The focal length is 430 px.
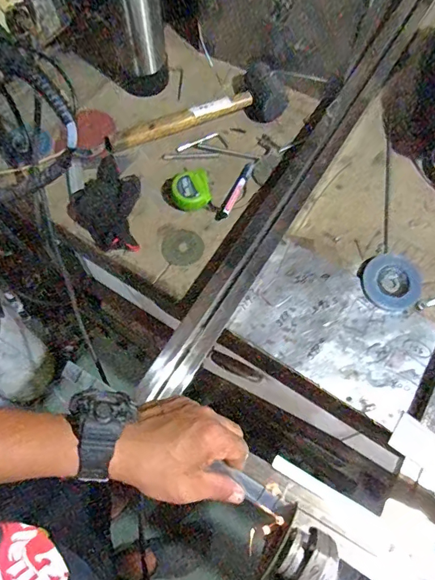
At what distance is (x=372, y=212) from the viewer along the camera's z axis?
0.762 metres

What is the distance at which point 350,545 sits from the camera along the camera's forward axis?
499mm

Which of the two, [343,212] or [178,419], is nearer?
[178,419]

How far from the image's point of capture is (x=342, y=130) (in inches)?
31.80

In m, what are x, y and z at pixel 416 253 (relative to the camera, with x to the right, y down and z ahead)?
(0.339, -0.061, 0.727)

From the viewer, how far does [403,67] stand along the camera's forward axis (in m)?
0.881

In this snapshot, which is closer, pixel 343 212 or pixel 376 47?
pixel 343 212

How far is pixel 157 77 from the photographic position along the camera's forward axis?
86.5 cm

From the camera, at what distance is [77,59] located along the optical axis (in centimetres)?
85.6

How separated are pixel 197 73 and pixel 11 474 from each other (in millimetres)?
807

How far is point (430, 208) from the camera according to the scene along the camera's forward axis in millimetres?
770

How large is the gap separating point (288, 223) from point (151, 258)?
234 mm

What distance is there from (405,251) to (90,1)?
68.4 cm

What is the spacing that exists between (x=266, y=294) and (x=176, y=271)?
15.3 centimetres

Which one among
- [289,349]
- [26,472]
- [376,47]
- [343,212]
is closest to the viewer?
[26,472]

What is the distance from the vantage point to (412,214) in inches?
30.06

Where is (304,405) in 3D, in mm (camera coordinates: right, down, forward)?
(179, 237, 861)

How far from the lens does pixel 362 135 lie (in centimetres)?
81.8

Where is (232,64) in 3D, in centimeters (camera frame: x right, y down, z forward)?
(3.1, -44.7, 89.5)

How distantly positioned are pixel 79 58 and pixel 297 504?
860mm

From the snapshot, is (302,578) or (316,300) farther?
(316,300)

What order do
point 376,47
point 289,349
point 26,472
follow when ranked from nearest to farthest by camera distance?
point 26,472, point 289,349, point 376,47

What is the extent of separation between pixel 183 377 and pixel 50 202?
397mm
